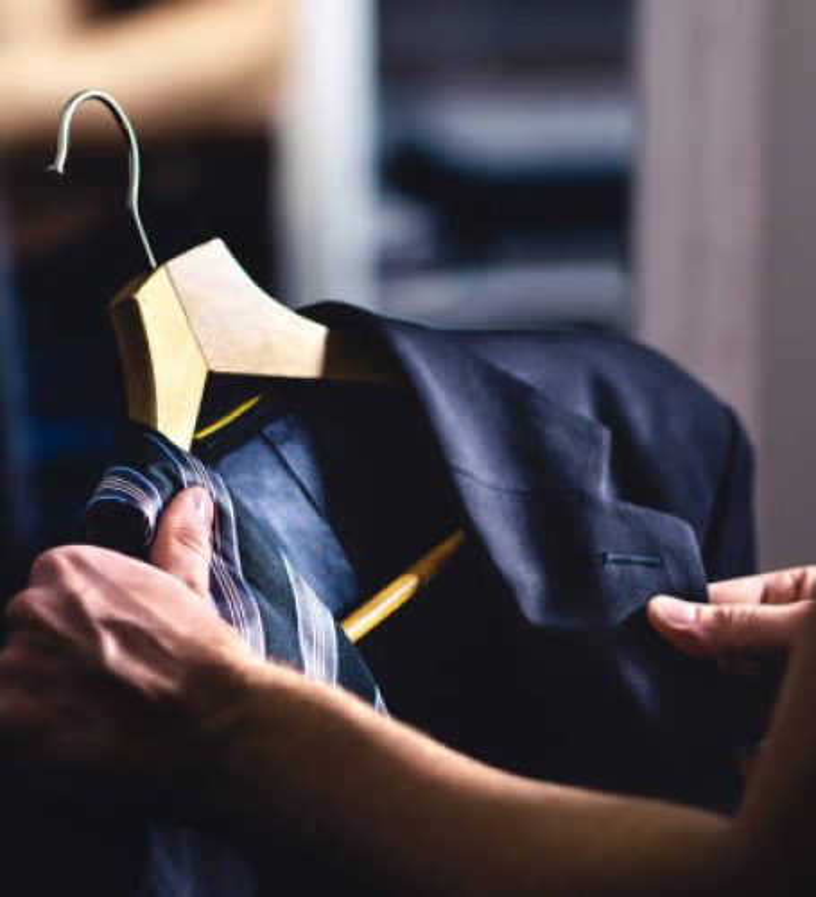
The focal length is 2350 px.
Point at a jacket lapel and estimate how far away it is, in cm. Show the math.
Position in the image: (537, 488)
Edges: (336, 305), (644, 603)
Span in pixels = sqrt((644 - 336)**2 + (603 - 305)**2) = 429 px
Real span ~ 20.4 cm
Depth = focal length * real span / span in pixels = 2350 * 20.4 / 429 = 111.7 cm
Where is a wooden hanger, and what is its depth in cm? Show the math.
Position in the image: (228, 338)
Edges: (61, 122), (422, 585)
Span in pixels = sqrt((422 - 61)**2 + (585 - 122)**2) = 587 px
Real span ~ 27.1 cm
Depth = focal length * real span / span in pixels = 2350 * 27.1 / 587 = 108.5 cm
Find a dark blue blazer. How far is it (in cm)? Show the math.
Position in the image: (569, 560)
Edges: (529, 334), (608, 786)
Span in pixels = sqrt((608 - 529)**2 + (786 - 334)**2) = 459 px
Real span ~ 21.8 cm
Depth = focal length * real span / span in pixels = 2350 * 21.8 / 459 = 111.6 cm
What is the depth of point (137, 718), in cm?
94.4
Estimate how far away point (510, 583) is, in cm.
108.6
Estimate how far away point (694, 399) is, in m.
1.22
